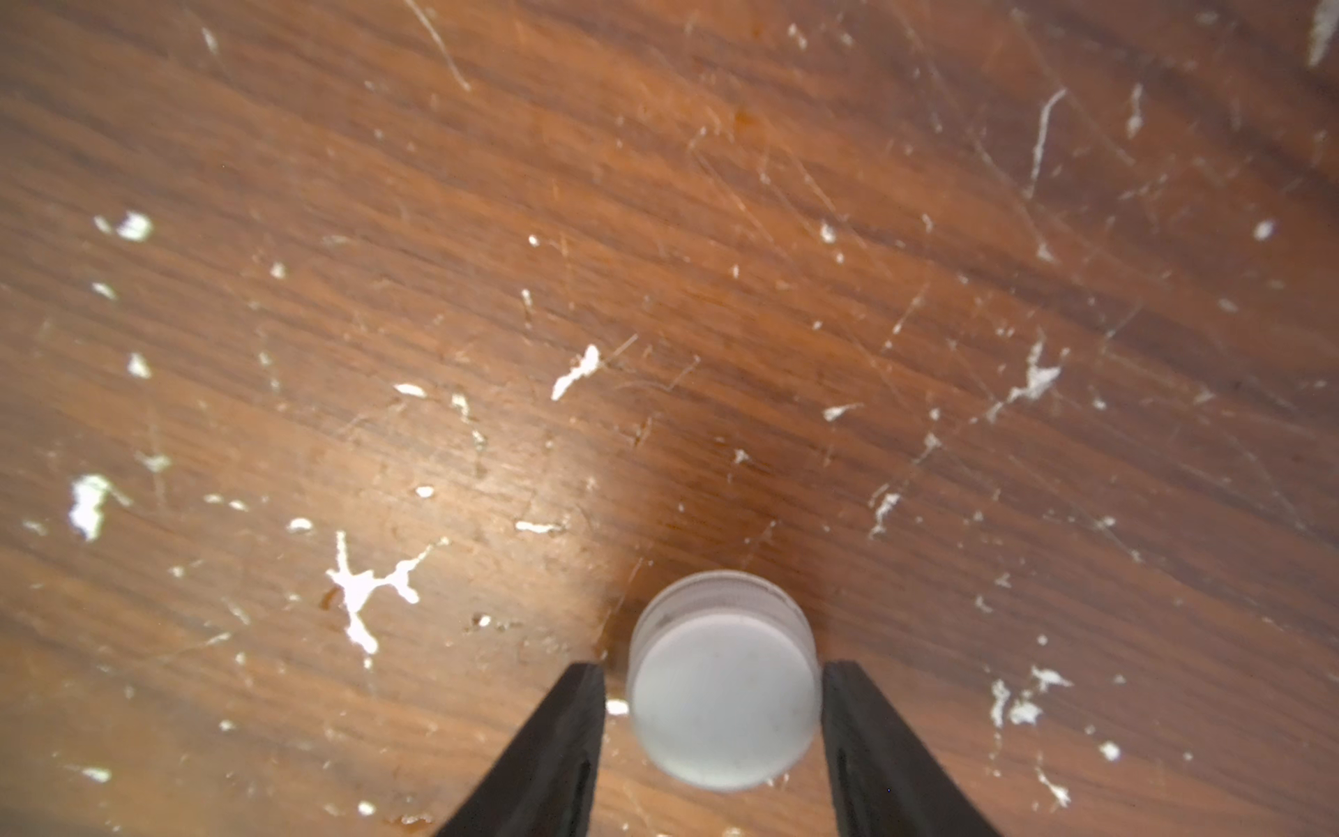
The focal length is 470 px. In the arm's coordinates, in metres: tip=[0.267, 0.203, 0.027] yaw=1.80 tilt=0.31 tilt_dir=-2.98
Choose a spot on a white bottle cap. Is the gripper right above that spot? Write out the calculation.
White bottle cap: pixel (722, 658)
Spot straight below the gripper: (695, 689)
Offset right in the picture ≈ 0.005 m
Offset up in the picture ≈ 0.011 m
Picture right, in the arm's axes = (cos(yaw), sin(yaw)) = (cos(1.80), sin(1.80)) = (-0.227, 0.974)
Picture up, in the arm's axes = (-sin(yaw), cos(yaw)) = (-0.974, -0.227)
Move = offset right × picture right + offset up × picture up = 0.005 × (-0.227, 0.974) + 0.011 × (-0.974, -0.227) = (-0.012, 0.002) m
New position = tip + move = (0.267, 0.203) + (-0.012, 0.002) = (0.255, 0.205) m
Distance to move = √((-0.012)² + 0.002²) = 0.012 m
Lined up (within 0.02 m)? 0.012 < 0.02, so yes
